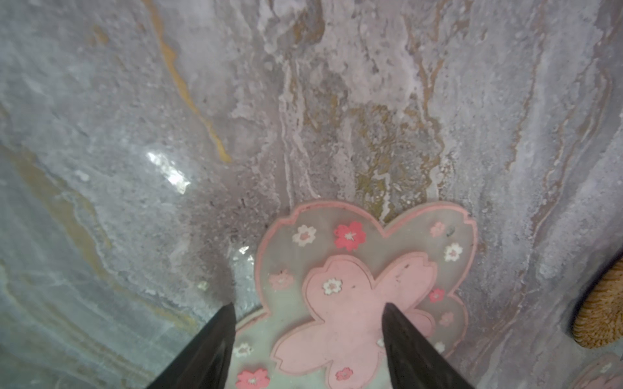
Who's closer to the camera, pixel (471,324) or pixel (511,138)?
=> Pixel (511,138)
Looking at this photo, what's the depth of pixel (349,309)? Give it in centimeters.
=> Approximately 11.8 cm
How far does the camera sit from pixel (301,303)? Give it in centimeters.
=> Approximately 11.0 cm
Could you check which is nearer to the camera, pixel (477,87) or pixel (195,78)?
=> Pixel (195,78)
